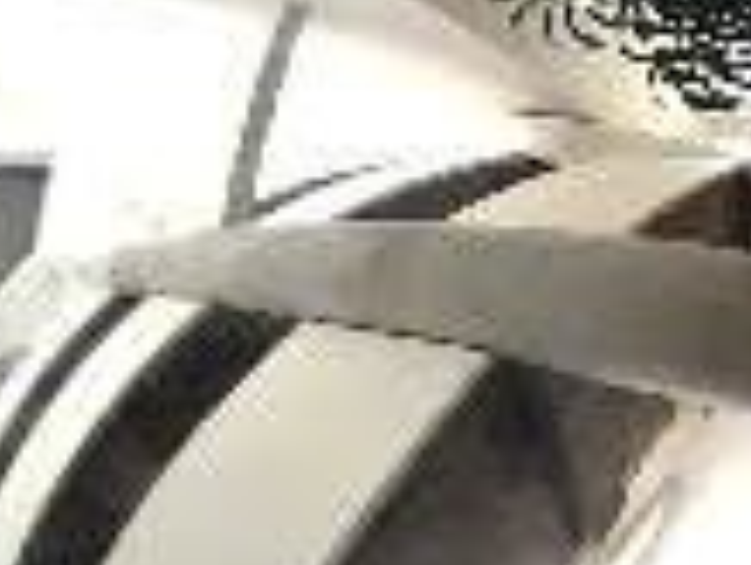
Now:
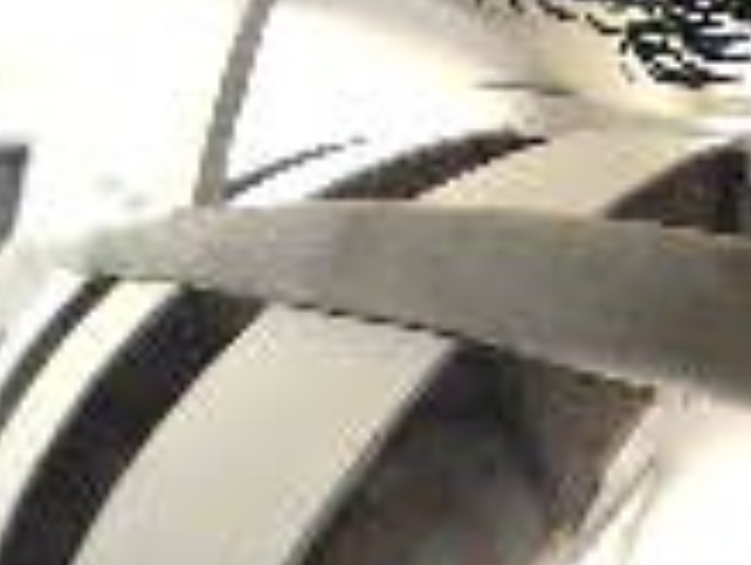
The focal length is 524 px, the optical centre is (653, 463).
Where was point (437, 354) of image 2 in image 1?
[468, 368]
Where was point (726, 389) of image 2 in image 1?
[747, 397]
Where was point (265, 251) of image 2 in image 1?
[294, 268]
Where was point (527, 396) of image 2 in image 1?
[552, 411]
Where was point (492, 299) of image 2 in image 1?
[519, 314]
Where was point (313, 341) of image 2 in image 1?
[343, 354]
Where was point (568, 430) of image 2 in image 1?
[592, 445]
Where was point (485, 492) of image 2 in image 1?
[511, 505]
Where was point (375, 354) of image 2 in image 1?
[405, 367]
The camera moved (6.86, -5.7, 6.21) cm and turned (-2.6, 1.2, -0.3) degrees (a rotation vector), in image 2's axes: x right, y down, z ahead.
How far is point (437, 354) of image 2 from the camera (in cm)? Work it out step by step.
Same point in image 1: (468, 368)
Lens distortion: too large to triangulate
Depth ≈ 207.7 cm
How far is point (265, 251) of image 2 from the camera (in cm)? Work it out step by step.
Same point in image 1: (294, 268)
Lens distortion: too large to triangulate
Depth ≈ 230.7 cm
